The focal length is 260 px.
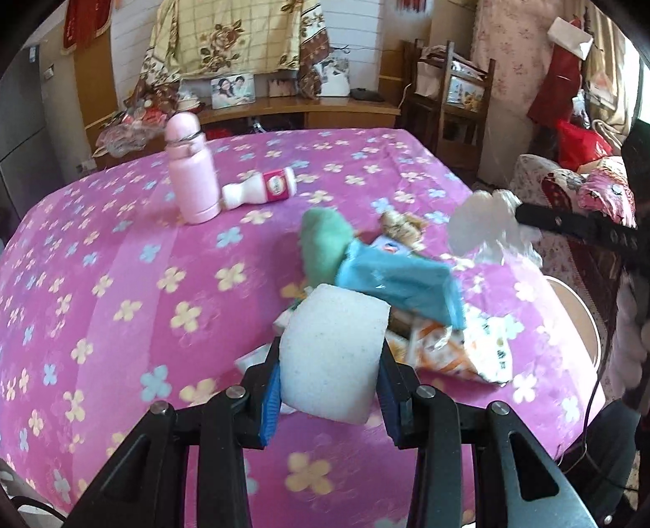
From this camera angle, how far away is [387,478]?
0.15m

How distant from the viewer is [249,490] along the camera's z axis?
136mm

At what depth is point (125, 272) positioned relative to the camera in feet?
0.94

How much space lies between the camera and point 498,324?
0.23 meters

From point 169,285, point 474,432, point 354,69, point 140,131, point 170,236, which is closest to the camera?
point 474,432

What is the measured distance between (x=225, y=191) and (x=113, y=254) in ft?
0.72

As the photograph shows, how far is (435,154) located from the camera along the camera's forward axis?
50.79 inches

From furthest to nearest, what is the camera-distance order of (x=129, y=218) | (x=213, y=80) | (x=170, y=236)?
(x=213, y=80) > (x=129, y=218) > (x=170, y=236)

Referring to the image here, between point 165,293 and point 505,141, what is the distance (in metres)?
1.91

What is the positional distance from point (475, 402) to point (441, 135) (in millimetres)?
1445

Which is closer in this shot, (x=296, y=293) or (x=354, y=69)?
(x=296, y=293)

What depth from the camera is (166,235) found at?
34.4 centimetres

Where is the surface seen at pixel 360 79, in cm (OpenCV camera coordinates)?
(22.9, -123.6, 138.3)

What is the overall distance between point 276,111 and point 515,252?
1392 mm

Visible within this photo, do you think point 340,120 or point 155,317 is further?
point 340,120

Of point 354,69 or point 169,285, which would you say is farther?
point 354,69

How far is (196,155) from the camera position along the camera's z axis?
11.67 inches

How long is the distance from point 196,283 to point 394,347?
0.23m

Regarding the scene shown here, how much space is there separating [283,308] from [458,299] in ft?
0.56

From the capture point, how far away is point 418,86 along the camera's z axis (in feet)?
4.23

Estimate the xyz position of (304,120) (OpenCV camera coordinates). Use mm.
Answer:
(-120, -822, 1302)

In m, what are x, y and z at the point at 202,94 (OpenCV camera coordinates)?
(-0.733, -1.030, 1.170)

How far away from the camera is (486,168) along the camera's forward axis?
1.42 meters
